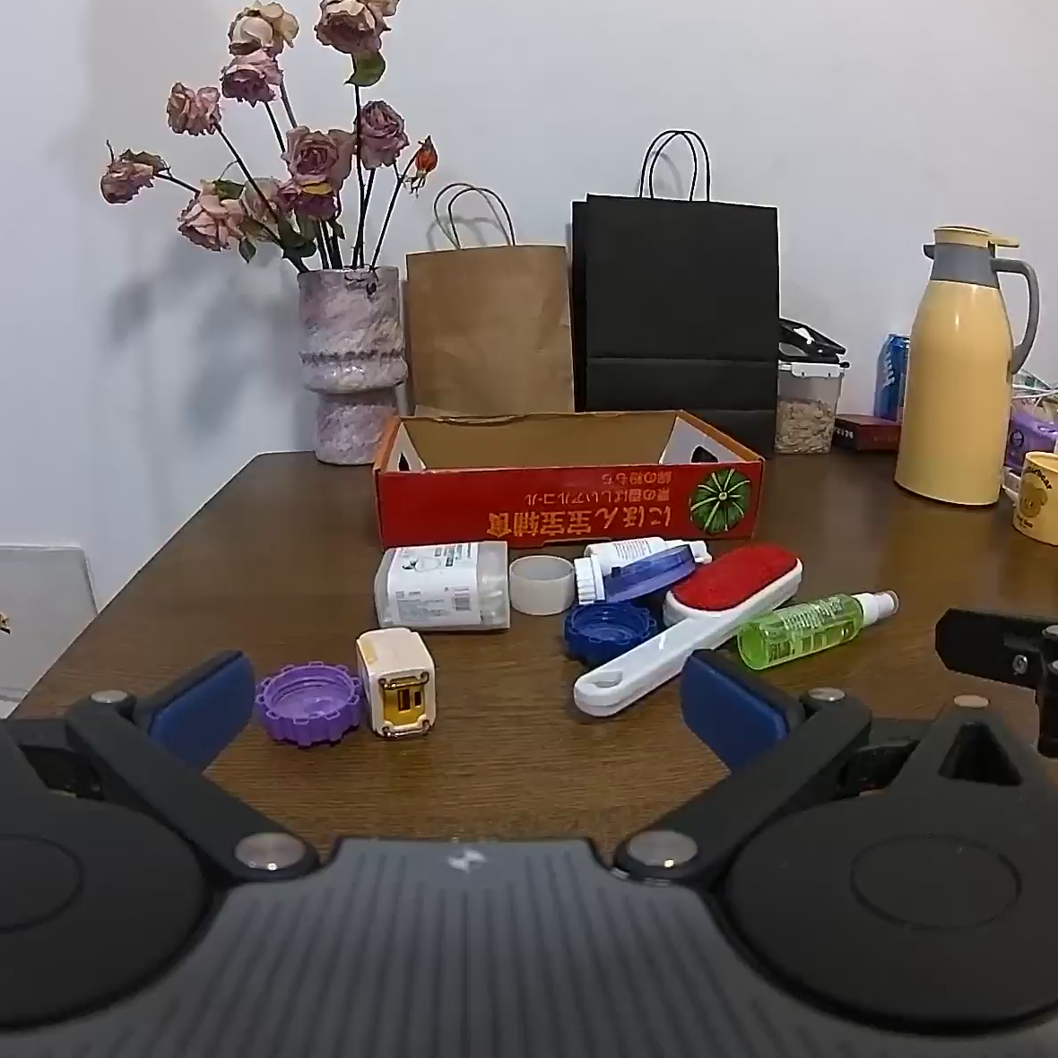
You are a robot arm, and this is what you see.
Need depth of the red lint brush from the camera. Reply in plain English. I'd say 14.7 inches.
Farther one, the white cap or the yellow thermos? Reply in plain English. The yellow thermos lies farther out.
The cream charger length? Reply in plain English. 2.3 inches or so.
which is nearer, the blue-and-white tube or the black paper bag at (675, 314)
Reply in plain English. The closer one is the blue-and-white tube.
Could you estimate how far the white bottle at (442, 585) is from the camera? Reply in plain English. About 15.9 inches.
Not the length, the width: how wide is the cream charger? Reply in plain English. I'd put it at 1.4 inches.
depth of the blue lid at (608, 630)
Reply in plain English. Depth: 15.5 inches.
